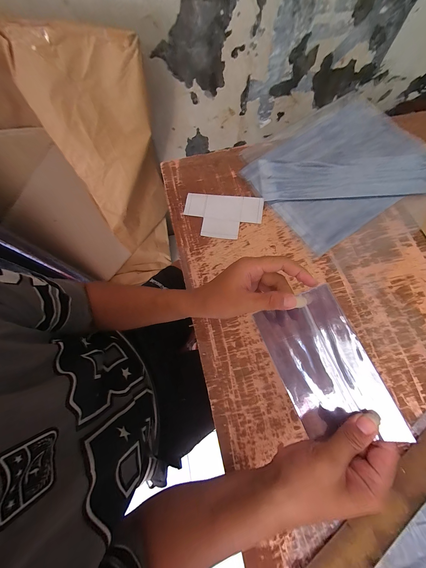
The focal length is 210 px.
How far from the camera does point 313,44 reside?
62.0cm

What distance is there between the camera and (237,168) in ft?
1.579

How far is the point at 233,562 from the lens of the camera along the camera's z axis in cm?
95.9

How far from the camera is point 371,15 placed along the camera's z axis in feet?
1.934

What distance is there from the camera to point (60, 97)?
0.529 meters

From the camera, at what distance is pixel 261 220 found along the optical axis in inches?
17.27

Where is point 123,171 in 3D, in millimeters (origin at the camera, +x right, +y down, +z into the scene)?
(-332, -414, 759)

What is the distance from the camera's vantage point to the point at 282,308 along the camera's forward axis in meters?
0.252

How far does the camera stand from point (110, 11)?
50.2 centimetres

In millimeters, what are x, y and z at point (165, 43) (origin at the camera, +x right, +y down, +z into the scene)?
(-127, -647, 553)

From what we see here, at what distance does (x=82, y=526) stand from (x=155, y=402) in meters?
0.257

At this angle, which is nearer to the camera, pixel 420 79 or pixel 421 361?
pixel 421 361

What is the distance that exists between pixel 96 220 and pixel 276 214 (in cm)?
81.3

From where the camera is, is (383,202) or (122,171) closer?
(383,202)

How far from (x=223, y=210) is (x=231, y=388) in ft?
1.158

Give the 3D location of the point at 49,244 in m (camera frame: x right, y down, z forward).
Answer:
(-0.767, -0.183, 0.961)

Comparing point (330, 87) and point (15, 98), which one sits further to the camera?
point (330, 87)

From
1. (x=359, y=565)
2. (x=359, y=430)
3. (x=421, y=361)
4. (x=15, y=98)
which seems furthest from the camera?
(x=15, y=98)

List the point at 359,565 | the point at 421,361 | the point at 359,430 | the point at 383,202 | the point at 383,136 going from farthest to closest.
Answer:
the point at 383,136 → the point at 383,202 → the point at 421,361 → the point at 359,565 → the point at 359,430

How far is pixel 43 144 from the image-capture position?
683 mm

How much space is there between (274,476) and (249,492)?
0.130 feet

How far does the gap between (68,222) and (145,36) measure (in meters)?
0.705

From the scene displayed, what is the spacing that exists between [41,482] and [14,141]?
3.153ft
